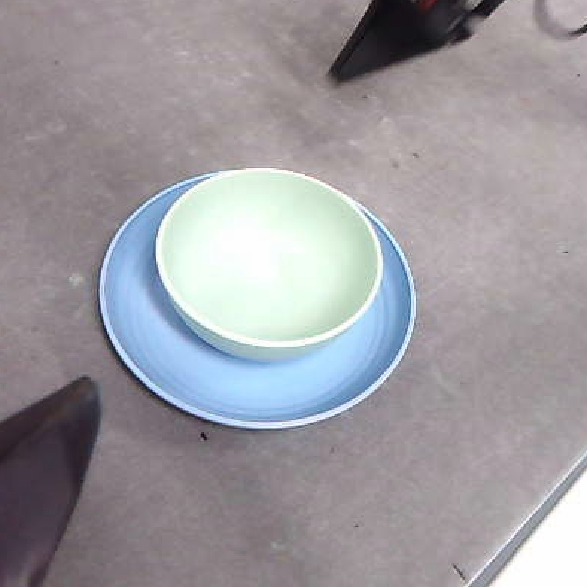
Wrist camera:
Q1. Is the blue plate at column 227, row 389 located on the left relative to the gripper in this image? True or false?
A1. True

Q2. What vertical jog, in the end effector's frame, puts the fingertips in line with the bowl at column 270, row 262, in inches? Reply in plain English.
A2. Move the gripper 4.5 inches down.

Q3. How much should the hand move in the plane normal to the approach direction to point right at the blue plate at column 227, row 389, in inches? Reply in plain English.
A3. Shift 3.0 inches left and 6.3 inches down.

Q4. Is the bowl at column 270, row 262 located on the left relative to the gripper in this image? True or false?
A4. True

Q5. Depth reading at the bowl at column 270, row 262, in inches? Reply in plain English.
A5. About 18.6 inches.

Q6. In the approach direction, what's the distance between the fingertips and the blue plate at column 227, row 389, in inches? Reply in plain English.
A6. It's 9.5 inches.

